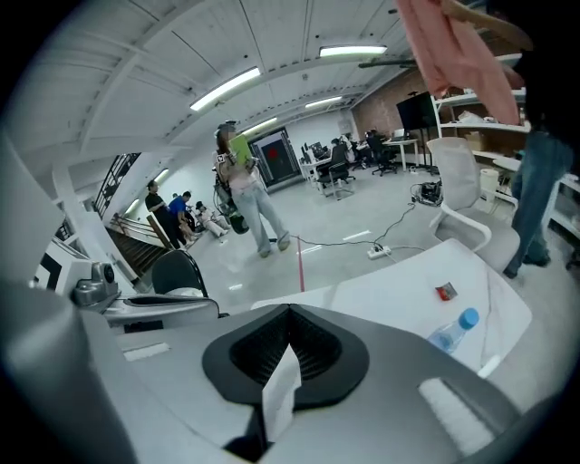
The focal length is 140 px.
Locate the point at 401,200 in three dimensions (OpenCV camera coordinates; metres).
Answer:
(1.600, -0.518, 1.633)

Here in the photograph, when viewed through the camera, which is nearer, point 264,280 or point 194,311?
point 194,311

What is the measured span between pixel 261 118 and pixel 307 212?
3721 millimetres

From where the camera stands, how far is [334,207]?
7.377 feet

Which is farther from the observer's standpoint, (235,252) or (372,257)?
(235,252)

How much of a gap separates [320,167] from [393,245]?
7.973ft

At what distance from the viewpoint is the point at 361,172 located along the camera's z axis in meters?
3.765

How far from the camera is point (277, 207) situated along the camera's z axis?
351.2cm

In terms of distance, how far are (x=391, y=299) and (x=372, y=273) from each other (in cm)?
13.2

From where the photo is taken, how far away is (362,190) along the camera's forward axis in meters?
2.457

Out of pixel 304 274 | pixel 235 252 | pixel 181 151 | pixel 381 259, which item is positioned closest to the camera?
pixel 381 259

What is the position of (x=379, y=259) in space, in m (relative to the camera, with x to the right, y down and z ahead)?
(0.743, 0.194, 1.021)

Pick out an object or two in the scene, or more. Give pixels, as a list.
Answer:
- white slip (279, 394)

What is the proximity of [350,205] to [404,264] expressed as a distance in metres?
1.826

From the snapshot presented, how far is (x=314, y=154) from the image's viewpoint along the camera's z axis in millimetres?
2772

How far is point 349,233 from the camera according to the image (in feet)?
4.883

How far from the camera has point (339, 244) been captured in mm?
1401

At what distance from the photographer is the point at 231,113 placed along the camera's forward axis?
275.7cm
